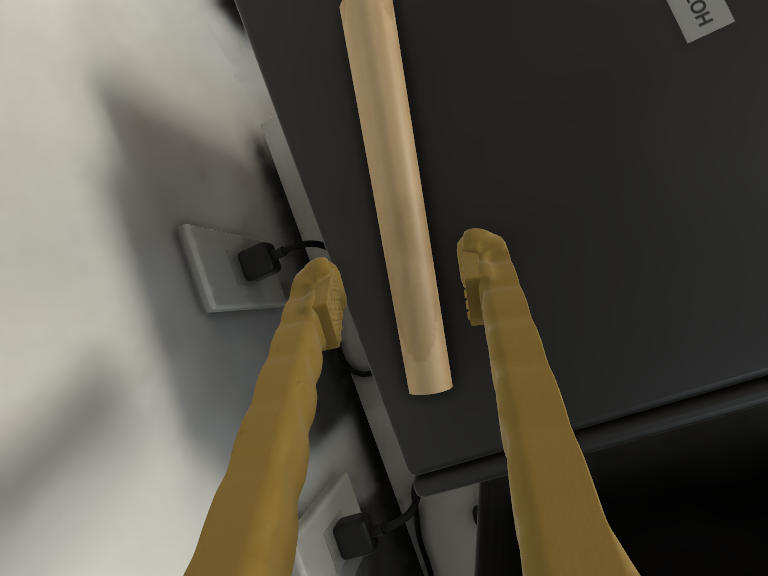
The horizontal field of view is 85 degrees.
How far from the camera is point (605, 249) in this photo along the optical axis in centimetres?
20.0

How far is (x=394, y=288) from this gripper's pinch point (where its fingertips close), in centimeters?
3.1

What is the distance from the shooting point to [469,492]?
0.443 m

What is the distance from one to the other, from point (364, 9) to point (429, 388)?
18.6 cm

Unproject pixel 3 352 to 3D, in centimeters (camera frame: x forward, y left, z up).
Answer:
(17.9, 16.3, -2.8)

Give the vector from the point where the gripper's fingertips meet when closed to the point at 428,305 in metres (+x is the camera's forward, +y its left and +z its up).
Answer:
(0.026, -0.015, -0.014)

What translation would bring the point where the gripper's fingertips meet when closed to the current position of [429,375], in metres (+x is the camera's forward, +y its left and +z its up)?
(0.023, -0.015, -0.047)

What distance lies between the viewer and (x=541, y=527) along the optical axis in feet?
0.191

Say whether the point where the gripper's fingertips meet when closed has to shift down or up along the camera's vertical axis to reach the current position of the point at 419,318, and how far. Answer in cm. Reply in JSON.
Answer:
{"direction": "down", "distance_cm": 2.0}

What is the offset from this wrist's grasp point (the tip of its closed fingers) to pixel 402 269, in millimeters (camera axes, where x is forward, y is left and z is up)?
(26, -2, 3)

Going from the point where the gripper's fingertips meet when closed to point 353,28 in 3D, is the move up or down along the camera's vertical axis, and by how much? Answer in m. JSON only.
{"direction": "up", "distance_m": 0.123}

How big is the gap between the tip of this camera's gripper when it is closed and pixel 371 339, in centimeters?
6.6

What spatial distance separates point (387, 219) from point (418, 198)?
0.018 metres

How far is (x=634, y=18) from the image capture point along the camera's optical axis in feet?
0.648

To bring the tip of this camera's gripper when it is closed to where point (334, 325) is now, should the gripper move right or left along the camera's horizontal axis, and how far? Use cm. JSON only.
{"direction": "left", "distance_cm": 2.4}

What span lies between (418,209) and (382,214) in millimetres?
18

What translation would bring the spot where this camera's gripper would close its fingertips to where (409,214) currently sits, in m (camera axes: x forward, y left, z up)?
(0.027, -0.006, 0.029)

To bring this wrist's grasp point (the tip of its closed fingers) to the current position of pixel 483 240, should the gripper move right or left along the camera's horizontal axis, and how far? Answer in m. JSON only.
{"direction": "right", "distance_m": 0.031}

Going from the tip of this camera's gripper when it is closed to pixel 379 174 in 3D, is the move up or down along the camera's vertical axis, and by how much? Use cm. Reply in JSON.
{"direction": "up", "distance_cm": 5.0}

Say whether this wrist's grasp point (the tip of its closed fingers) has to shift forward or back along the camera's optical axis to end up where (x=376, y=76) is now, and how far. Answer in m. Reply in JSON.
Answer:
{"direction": "forward", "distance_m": 0.029}
